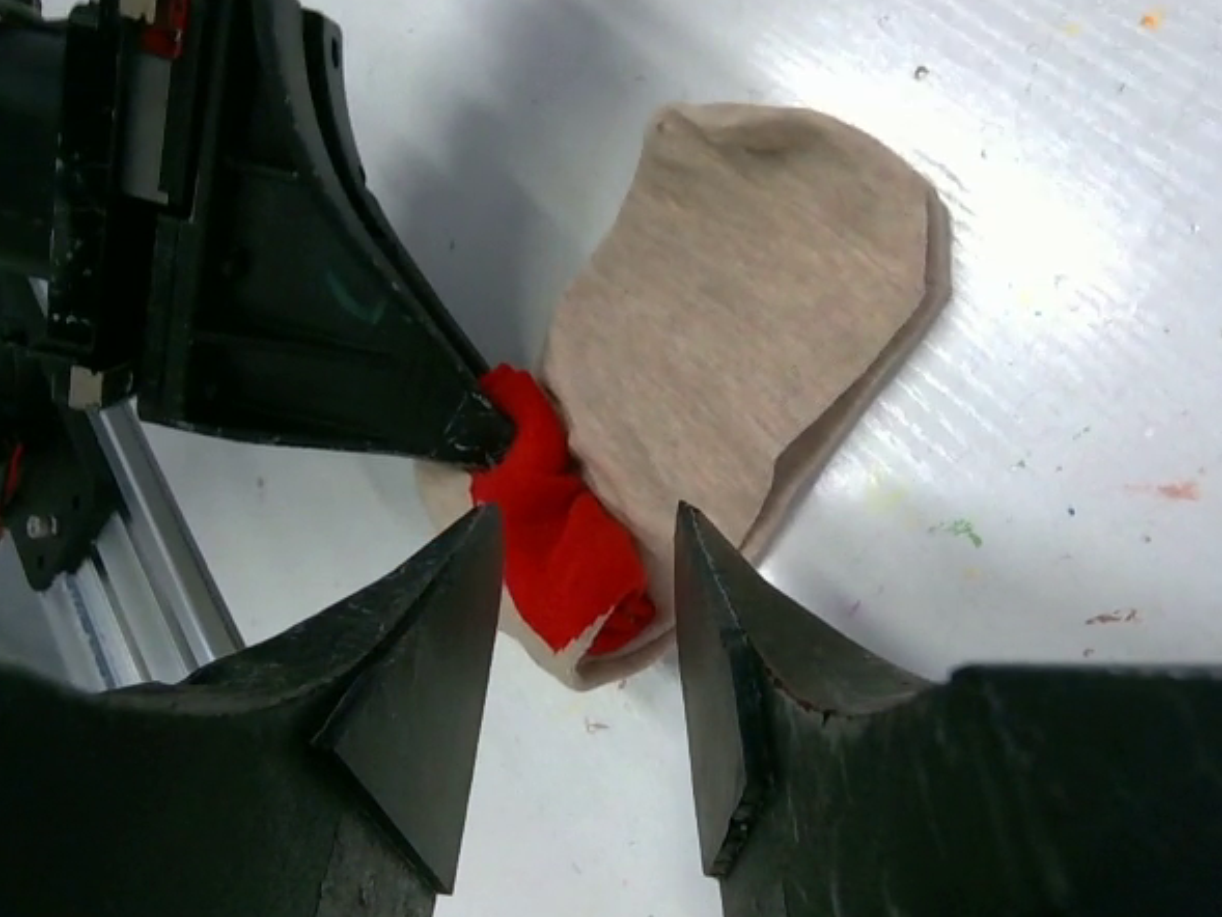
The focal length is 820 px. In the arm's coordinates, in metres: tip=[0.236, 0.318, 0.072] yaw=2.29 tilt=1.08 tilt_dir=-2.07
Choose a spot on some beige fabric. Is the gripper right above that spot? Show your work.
Beige fabric: at (766, 276)
Where the gripper would land: (728, 522)
Error right in the picture ≈ 0.013 m
Error up in the picture ≈ 0.059 m
Picture right, in the arm's axes = (cos(yaw), sin(yaw)) = (cos(2.29), sin(2.29)) = (-0.659, 0.752)
Picture up, in the arm's axes = (-sin(yaw), cos(yaw)) = (-0.752, -0.659)
Move = error right · picture right + error up · picture up = 0.013 · (-0.659, 0.752) + 0.059 · (-0.752, -0.659) = (-0.053, -0.029) m
Target = tip + move = (0.236, 0.318) + (-0.053, -0.029) = (0.183, 0.289) m
Distance to move = √((-0.053)² + (-0.029)²) = 0.060 m
Lined up (within 0.02 m)? 0.060 ≥ 0.02, so no
